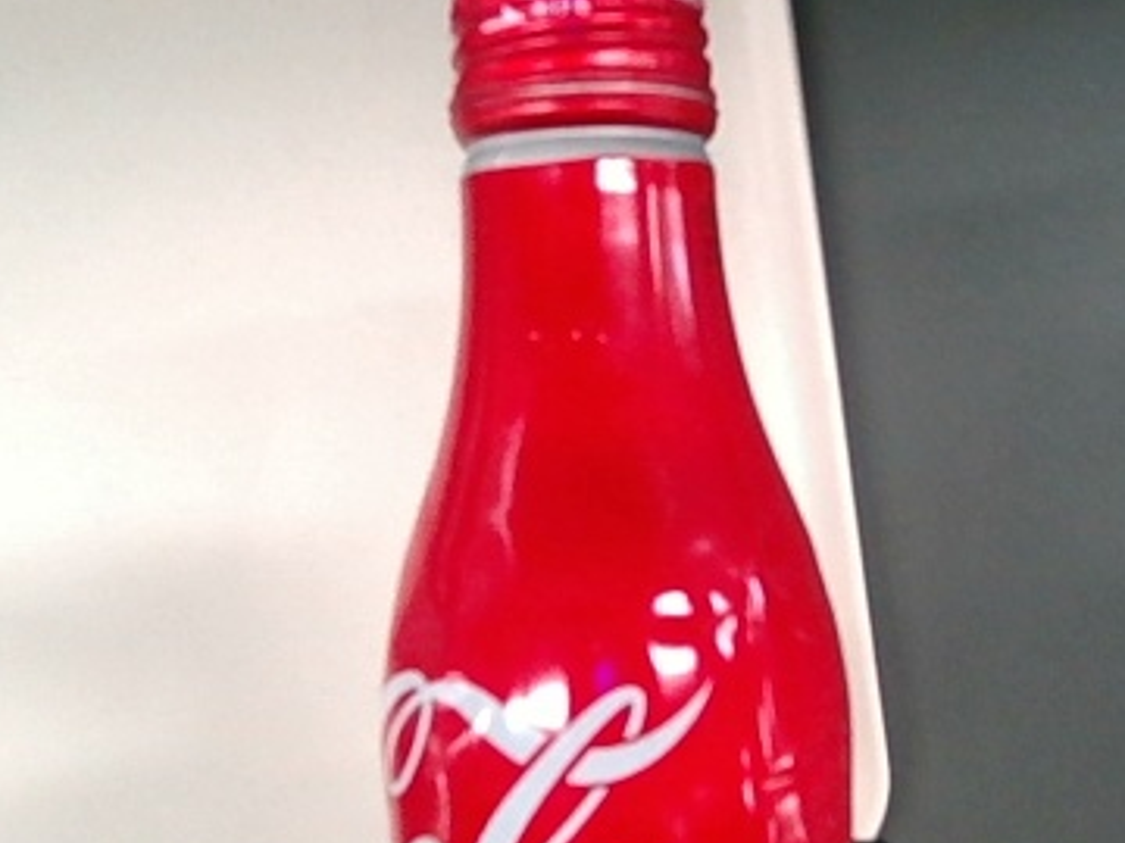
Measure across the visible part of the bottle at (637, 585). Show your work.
True size ≈ 4.1 cm
Edge pixels: (401, 595), (820, 579)
Size in pixels = √((820 - 401)² + (595 - 579)²) = 419 px
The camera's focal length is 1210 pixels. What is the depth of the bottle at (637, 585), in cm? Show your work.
Distance = focal length × true size / size in pixels = 1210 × 4.1 / 419 = 11.8 cm
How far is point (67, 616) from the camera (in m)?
0.305
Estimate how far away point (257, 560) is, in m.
0.305
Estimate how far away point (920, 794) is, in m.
0.325
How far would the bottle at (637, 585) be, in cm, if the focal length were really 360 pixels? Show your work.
Distance = focal length × true size / size in pixels = 360 × 4.1 / 419 = 3.5 cm
